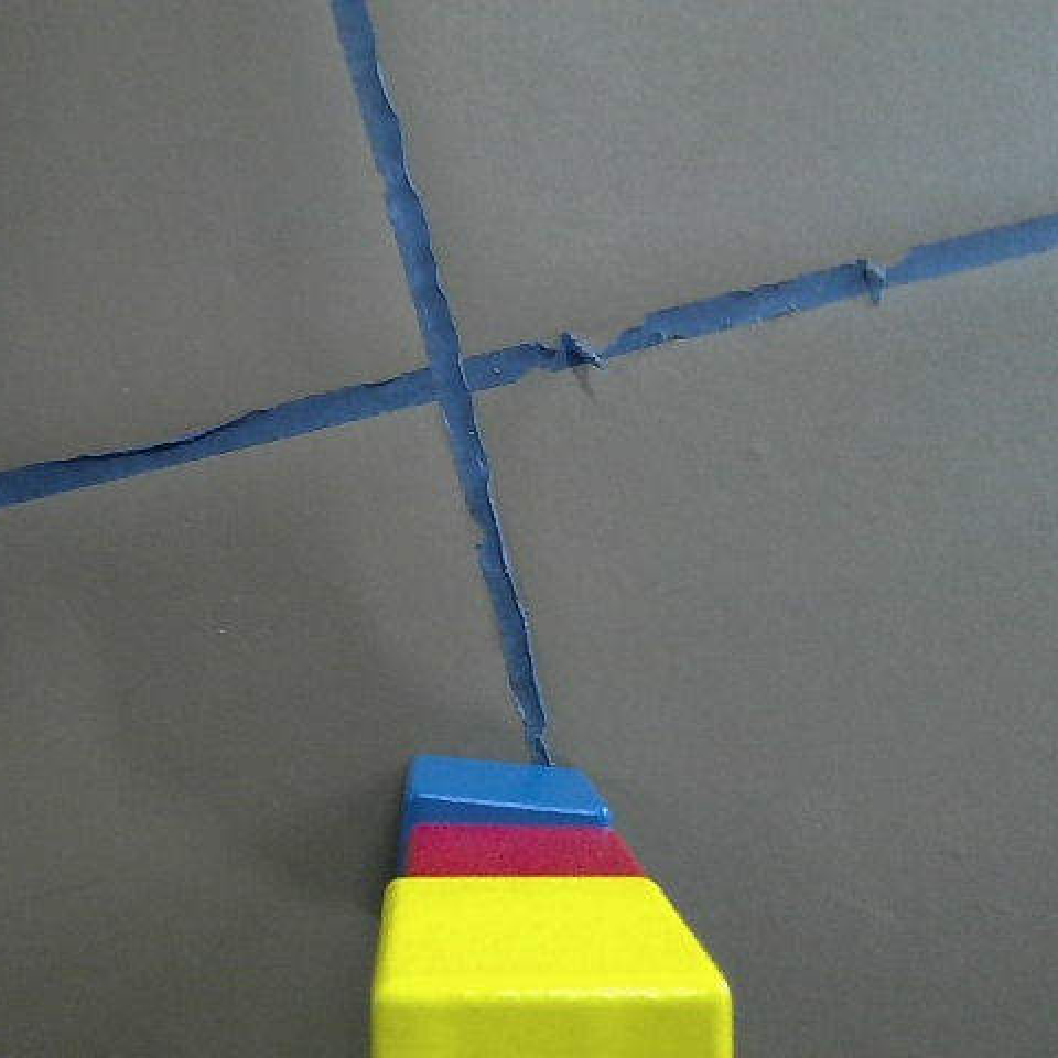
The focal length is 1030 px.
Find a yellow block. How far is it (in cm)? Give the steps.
Pixel: (499, 968)
Opposite edges: (378, 967), (715, 967)
Span in pixels = 715 - 378 = 337 px
Real span ≈ 5.3 cm
Depth = focal length · real span / span in pixels = 1030 · 5.3 / 337 = 16.2 cm
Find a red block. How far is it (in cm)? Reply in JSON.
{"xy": [444, 849], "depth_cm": 21.4}
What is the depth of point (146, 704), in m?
0.290
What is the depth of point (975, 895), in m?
0.290
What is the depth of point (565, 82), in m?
0.299
